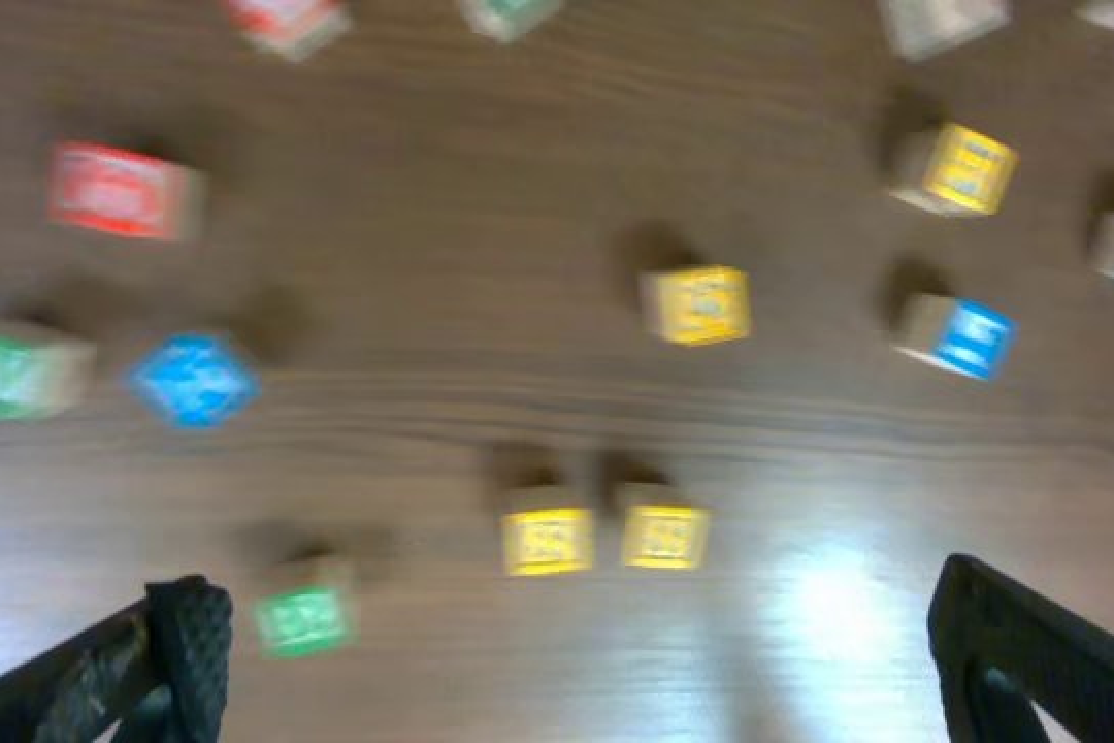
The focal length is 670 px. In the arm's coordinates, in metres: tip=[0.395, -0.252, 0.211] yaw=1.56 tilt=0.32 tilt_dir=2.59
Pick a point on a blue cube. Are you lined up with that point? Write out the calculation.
Blue cube: at (194, 380)
Going straight down, the gripper lands at: (478, 357)
Offset right in the picture ≈ -0.115 m
Offset up in the picture ≈ -0.002 m
Picture right, in the arm's axes = (cos(yaw), sin(yaw)) = (cos(1.56), sin(1.56)) = (0.011, 1.000)
Picture up, in the arm's axes = (-sin(yaw), cos(yaw)) = (-1.000, 0.011)
Move = offset right × picture right + offset up × picture up = -0.115 × (0.011, 1.000) + (-0.002) × (-1.000, 0.011) = (0.001, -0.115) m
New position = tip + move = (0.395, -0.252) + (0.001, -0.115) = (0.396, -0.367) m
Length of the move = √(0.001² + (-0.115)²) = 0.115 m
Lined up (within 0.02 m)? 0.115 ≥ 0.02, so no
